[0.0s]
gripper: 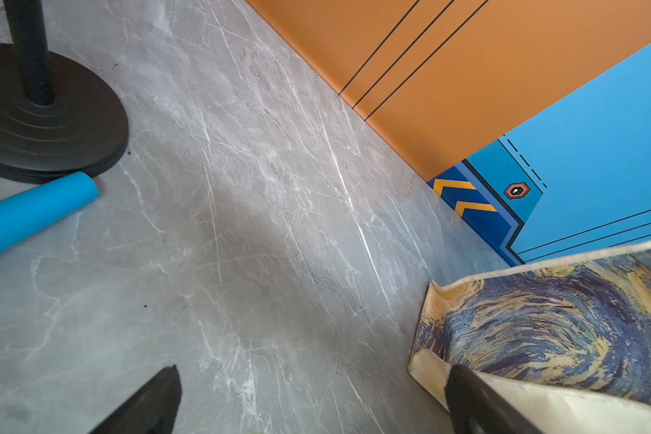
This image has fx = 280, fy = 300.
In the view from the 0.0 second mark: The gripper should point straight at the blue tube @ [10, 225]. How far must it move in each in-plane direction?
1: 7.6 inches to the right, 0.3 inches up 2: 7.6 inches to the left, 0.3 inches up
2
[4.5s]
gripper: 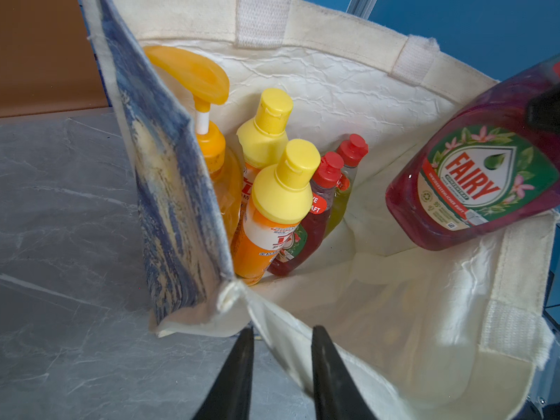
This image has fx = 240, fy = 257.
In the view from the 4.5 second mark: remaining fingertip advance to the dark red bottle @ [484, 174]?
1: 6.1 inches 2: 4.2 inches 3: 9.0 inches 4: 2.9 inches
2
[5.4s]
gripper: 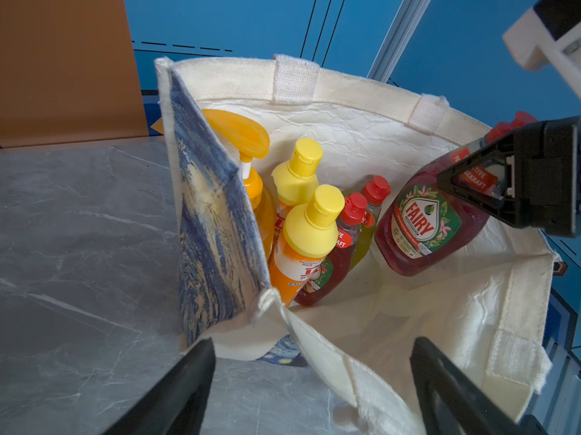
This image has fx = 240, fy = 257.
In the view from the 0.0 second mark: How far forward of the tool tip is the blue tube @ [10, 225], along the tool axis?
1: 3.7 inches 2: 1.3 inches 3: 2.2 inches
1
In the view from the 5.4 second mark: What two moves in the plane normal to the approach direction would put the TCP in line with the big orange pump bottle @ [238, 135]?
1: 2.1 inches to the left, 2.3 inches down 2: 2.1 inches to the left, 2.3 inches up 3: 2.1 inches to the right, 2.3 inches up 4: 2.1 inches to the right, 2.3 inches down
2
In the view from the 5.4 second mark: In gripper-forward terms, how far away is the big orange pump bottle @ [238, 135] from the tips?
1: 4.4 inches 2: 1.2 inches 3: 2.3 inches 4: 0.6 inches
1
